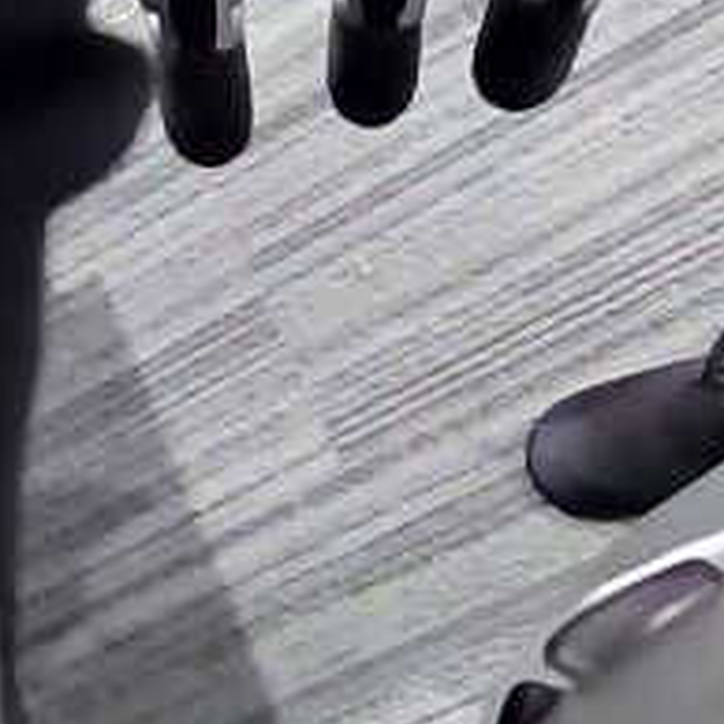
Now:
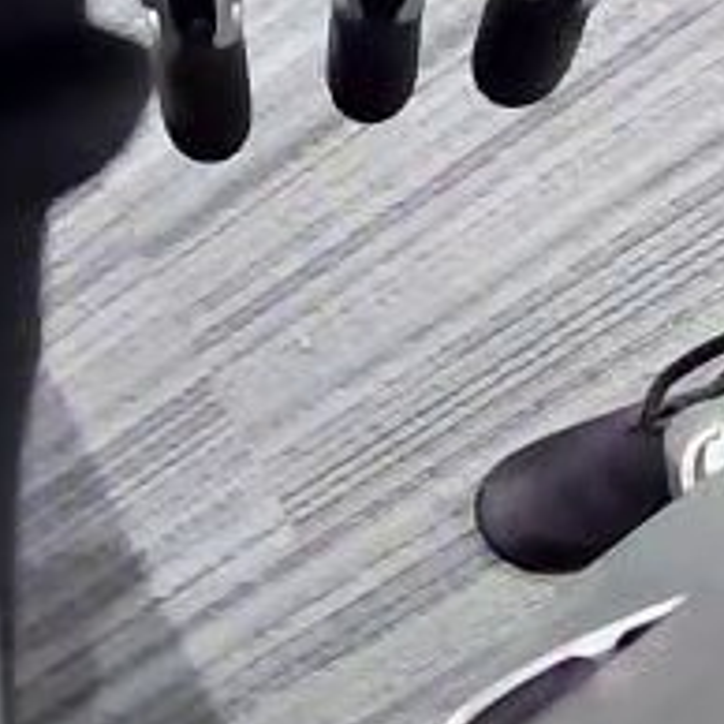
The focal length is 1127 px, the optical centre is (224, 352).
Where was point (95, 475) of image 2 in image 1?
[139, 386]
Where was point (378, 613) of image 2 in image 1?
[416, 546]
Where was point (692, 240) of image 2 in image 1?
out of view
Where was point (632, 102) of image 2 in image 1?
out of view
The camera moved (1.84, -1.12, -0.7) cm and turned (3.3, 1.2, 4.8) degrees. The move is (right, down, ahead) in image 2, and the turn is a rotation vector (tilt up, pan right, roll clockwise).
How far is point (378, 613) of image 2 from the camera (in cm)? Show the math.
Match in image 1: (416, 546)
Lens distortion: small
Without the rotation = (416, 546) rotated by (-3.3, -1.2, -4.8) degrees = (412, 597)
Disparity in x = 412 − 378 = 34 px
Pixels from centre = 412 − 224 = 188 px
Depth = (focal length × move right − pixels from centre × move ahead) / disparity = (1127 × 1.84 − 188 × (-0.7)) / 34 = (2073.68 − (-131.6)) / 34 = 2205.28 / 34 = 64.9 cm
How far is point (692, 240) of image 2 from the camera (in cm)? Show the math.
Match in image 1: out of view, so can't triangulate
Estimated depth ≈ 61.1 cm
